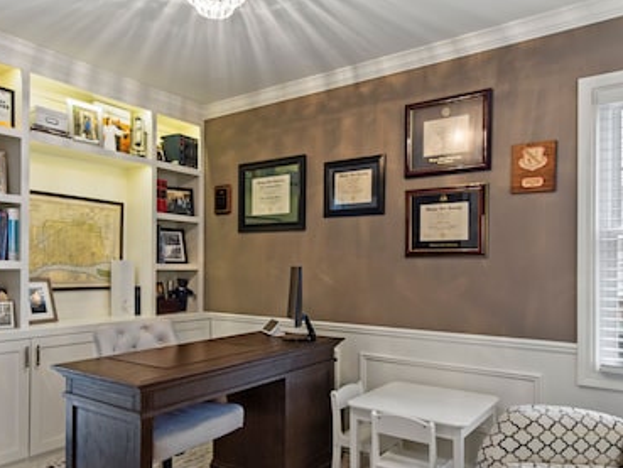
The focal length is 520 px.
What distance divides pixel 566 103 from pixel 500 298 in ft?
3.65

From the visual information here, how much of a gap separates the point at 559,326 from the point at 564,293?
19cm

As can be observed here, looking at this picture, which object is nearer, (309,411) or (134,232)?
(309,411)

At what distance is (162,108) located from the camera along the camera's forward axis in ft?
13.5

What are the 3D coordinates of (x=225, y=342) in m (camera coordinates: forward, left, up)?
(3.09, 0.53, -0.66)

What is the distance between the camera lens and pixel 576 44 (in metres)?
2.93

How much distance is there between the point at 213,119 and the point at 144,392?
2944 millimetres

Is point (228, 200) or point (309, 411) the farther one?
point (228, 200)

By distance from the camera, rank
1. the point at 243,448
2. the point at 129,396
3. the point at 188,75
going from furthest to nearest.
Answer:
the point at 188,75 > the point at 243,448 > the point at 129,396

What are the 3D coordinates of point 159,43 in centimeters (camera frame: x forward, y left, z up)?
(317, 94, 116)

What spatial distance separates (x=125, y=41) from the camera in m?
3.15

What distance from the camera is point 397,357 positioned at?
336cm

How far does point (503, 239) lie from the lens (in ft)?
10.1

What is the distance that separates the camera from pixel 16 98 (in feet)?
10.3

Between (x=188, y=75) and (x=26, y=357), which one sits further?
(x=188, y=75)

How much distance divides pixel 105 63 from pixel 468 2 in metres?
2.32

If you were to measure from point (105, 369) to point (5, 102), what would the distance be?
6.30ft

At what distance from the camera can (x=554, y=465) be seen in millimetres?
2112

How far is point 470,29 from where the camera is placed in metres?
3.12

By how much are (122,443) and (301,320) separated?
1550 millimetres

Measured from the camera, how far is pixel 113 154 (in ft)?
12.2

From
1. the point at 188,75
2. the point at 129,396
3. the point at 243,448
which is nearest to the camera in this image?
the point at 129,396

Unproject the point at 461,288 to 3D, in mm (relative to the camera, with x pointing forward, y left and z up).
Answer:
(3189, -901, -335)
